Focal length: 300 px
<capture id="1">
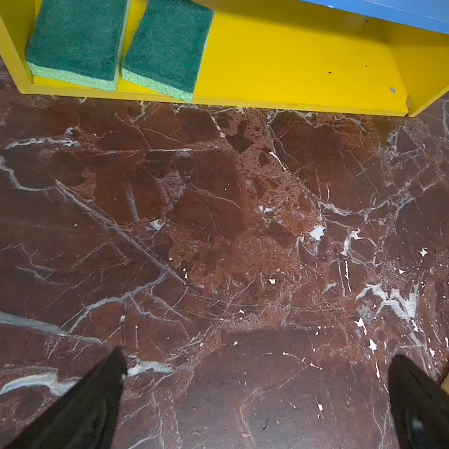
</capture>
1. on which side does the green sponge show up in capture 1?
left
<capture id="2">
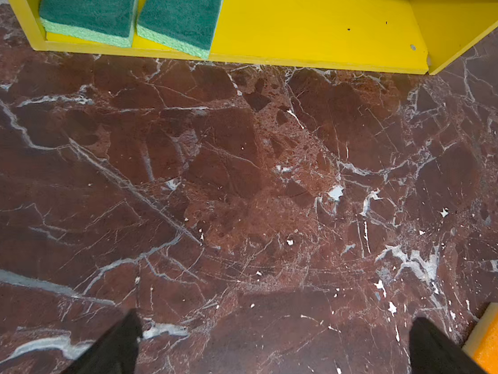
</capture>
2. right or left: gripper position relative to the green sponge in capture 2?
right
